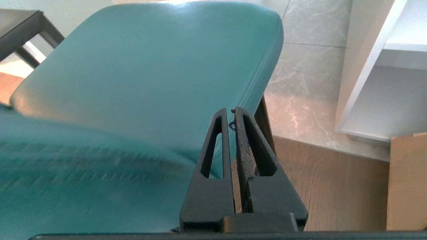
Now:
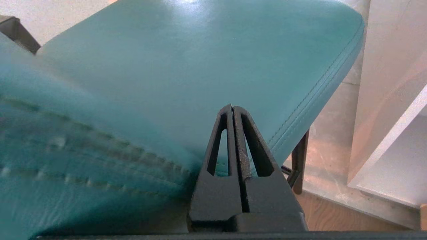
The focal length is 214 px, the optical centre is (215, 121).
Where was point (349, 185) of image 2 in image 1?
[335, 130]
